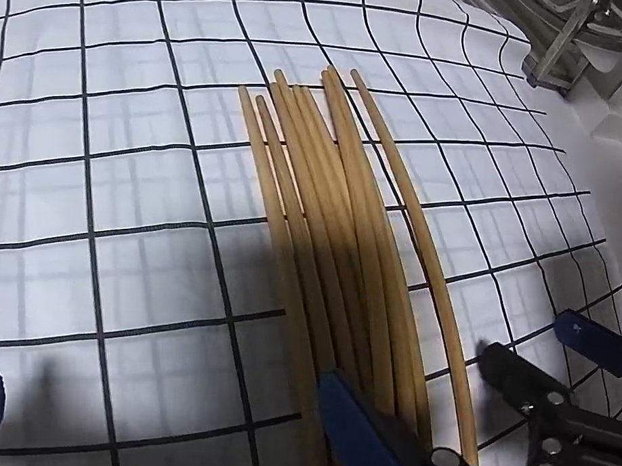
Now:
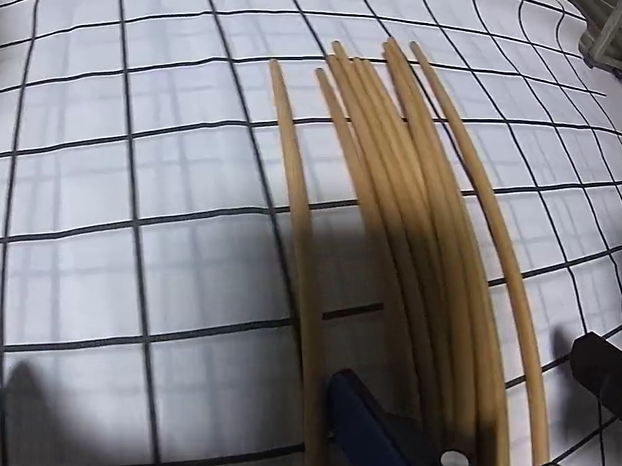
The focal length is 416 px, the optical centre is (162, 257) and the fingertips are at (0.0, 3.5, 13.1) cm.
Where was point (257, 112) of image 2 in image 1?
[201, 135]
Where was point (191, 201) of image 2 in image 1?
[140, 216]
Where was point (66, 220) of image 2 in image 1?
[30, 231]
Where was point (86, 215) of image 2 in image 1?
[48, 227]
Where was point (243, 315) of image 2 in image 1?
[185, 315]
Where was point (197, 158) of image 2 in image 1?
[147, 177]
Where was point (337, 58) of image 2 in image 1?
[277, 85]
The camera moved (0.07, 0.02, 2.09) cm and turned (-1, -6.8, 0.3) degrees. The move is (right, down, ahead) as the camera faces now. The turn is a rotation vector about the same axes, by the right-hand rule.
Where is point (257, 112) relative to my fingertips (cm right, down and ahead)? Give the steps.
Match in image 1: (201, 135)
Lens distortion: too large to triangulate
Estimated depth ≈ 15.6 cm
Right of the camera ≈ 3.8 cm
Down from the camera ≈ -5.8 cm
From the fingertips = (right, down, depth) - fingertips = (3.8, -5.8, 15.6) - (0.0, 3.5, 13.1) = (3.8, -9.3, 2.5) cm
Between the fingers? no
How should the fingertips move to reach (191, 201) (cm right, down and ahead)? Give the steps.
Match in image 1: (140, 216)
Lens distortion: small
Corrected for the turn = (140, 216) rotated by (1, 6.8, -0.3) degrees = (189, 209)
Parallax in y = 209 - 201 = 8 px, too small to triangulate
Estimated depth ≈ 14.2 cm
Right of the camera = (x - centre x) · depth / focal length = (191 - 162) · 14.2 / 416 = 1.0 cm
Down from the camera = (y - centre y) · depth / focal length = (201 - 257) · 14.2 / 416 = -1.9 cm
From the fingertips = (right, down, depth) - fingertips = (1.0, -1.9, 14.2) - (0.0, 3.5, 13.1) = (1.0, -5.4, 1.1) cm
Between the fingers? no
